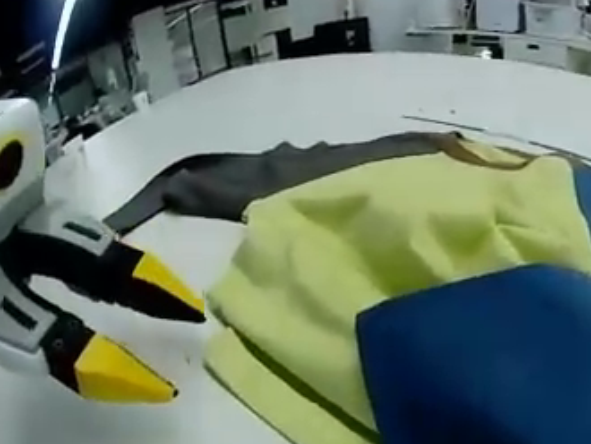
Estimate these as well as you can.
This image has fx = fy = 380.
does the point at (307, 391) sit closer to the lens than the point at (536, 31) does
Answer yes or no. Answer: Yes
Tell me the distance between the point at (536, 31) and the point at (307, 391). Reply in plain English. Answer: It's about 230.4 centimeters.
From where this photo was taken, how far away is the point at (566, 441)? Reply in plain English. Answer: I'd say 7.3 centimeters.
Does the point at (138, 104) or the point at (573, 357) sit farther from the camera? Reply in plain English. Answer: It's the point at (138, 104).
What's the camera depth reading for the point at (495, 350)? Reply in plain English. Answer: Looks like 10.0 centimeters.
Length of the straight line joining the point at (573, 357) and the point at (138, 104)? Reply in plain English. Answer: Close to 173.2 centimeters.
the camera and the point at (265, 101) more than 100 centimeters apart? Answer yes or no. Answer: No
